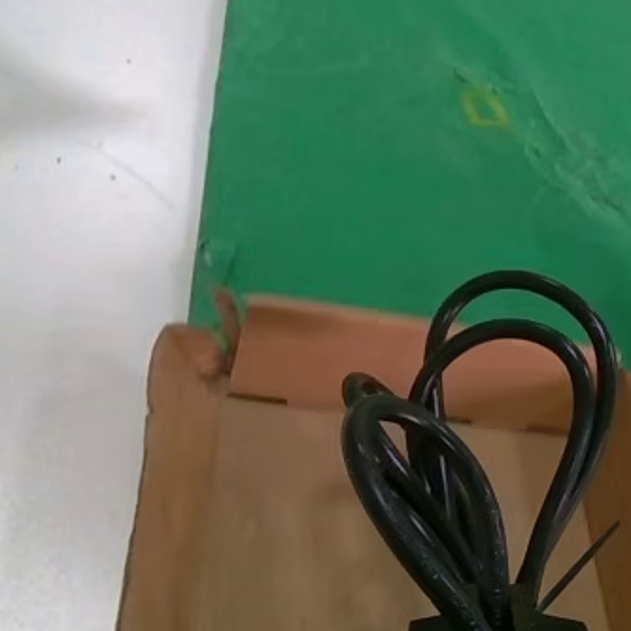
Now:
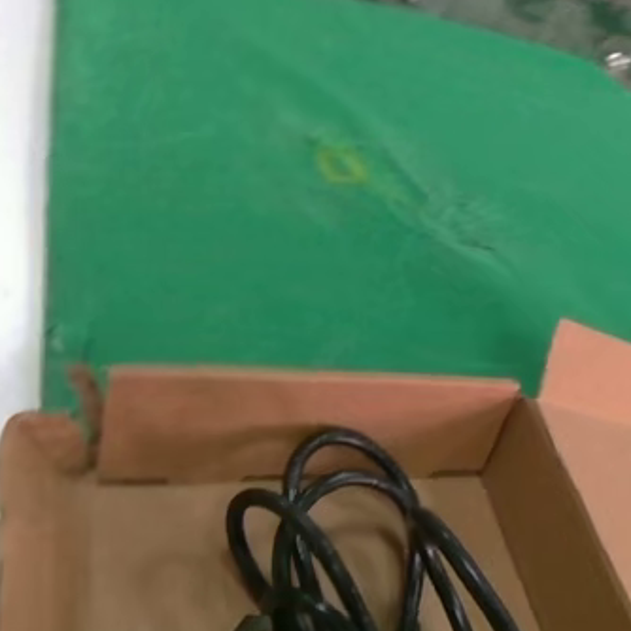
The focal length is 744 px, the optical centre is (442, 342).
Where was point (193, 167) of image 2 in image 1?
[345, 97]
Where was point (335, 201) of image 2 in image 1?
[474, 144]
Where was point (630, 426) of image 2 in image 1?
out of view
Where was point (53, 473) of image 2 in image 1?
[193, 377]
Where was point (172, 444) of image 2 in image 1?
[295, 367]
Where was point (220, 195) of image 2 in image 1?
[366, 128]
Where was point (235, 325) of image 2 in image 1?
[364, 259]
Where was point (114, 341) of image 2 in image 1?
[256, 261]
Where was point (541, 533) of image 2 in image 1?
[617, 500]
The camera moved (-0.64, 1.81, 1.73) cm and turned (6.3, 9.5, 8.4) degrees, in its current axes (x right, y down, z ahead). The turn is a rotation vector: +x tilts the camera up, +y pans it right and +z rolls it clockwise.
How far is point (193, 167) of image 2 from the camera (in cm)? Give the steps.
In image 1: (345, 97)
Lens distortion: small
Without the rotation = (345, 97) rotated by (-6.3, -9.5, -8.4) degrees = (191, 203)
Parallax in y = 203 - 167 = 36 px
Pixels from centre = 203 - 342 = -139 px
Depth = (focal length · move down - pixels from centre · move ahead) / parallax = (744 · 1.81 - (-139) · 1.73) / 36 = (1346.64 - (-240.47)) / 36 = 1587.11 / 36 = 44.1 cm
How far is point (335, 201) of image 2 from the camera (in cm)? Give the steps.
In image 1: (474, 144)
Lens distortion: small
Without the rotation = (474, 144) rotated by (-6.3, -9.5, -8.4) degrees = (328, 234)
Parallax in y = 234 - 201 = 33 px
Pixels from centre = 234 - 342 = -108 px
Depth = (focal length · move down - pixels from centre · move ahead) / parallax = (744 · 1.81 - (-108) · 1.73) / 33 = (1346.64 - (-186.84)) / 33 = 1533.48 / 33 = 46.5 cm
